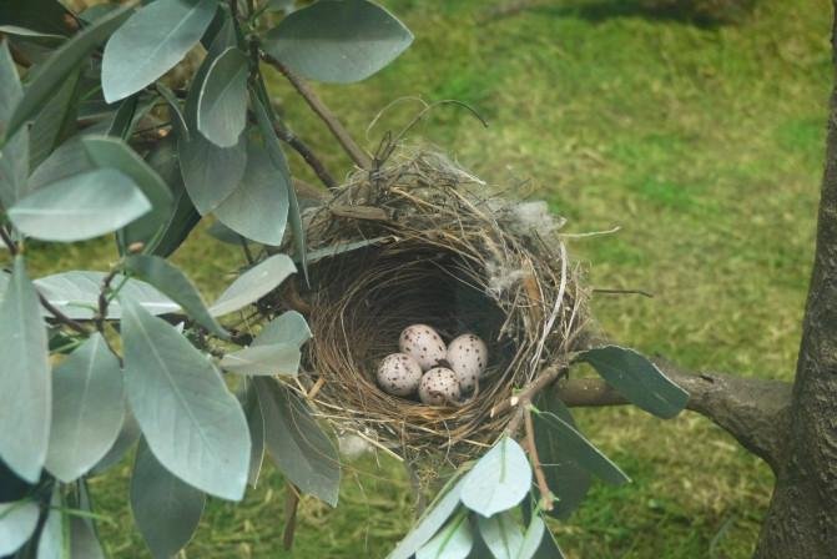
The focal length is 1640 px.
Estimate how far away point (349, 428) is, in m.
0.634
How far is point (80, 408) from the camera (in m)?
0.509
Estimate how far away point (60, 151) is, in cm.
55.3
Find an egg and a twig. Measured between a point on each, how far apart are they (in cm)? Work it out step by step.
Egg: at (468, 359), depth: about 73.2 cm
Twig: at (323, 114), depth: about 69.8 cm
Gap in the image plane: about 12.3 cm
Depth gap = 73.2 - 69.8 = 3.4 cm
Distance = sqrt(gap in the image plane^2 + depth gap^2) = sqrt(12.3^2 + 3.4^2) = 12.8 cm
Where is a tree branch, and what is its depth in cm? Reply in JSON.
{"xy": [714, 402], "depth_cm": 66.9}
